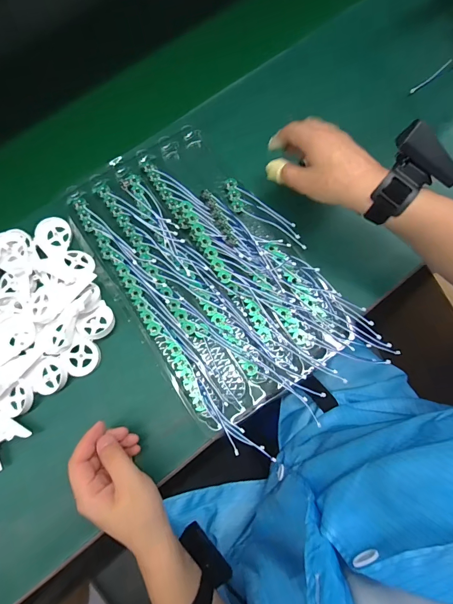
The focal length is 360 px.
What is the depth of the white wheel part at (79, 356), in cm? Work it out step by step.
Edges: (94, 342), (69, 375)
Physical size ≈ 5.0 cm
Apparent size = sqrt((94 - 69)^2 + (375 - 342)^2) = 41 px
Depth = focal length * physical size / apparent size = 360 * 5.0 / 41 = 43.9 cm
